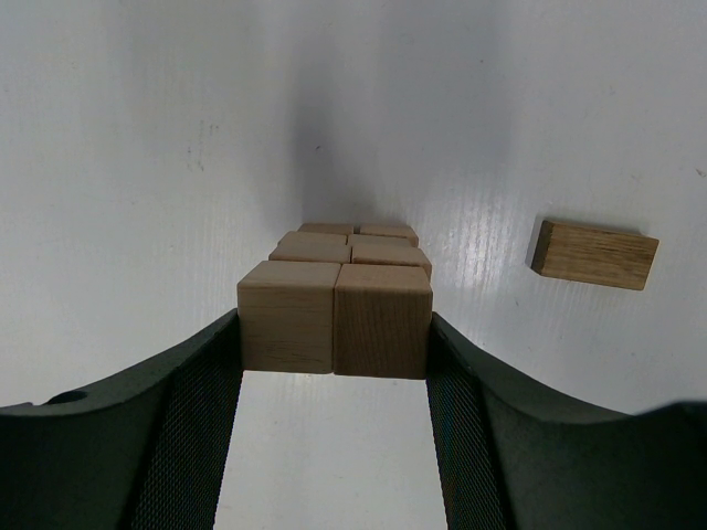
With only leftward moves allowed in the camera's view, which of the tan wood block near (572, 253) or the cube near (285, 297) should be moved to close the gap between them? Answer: the tan wood block
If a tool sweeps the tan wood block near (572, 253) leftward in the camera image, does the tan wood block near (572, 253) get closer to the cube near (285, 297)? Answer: yes
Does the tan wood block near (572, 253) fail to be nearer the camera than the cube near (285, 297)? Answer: yes
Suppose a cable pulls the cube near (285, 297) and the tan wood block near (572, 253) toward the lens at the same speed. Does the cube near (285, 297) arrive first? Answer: yes
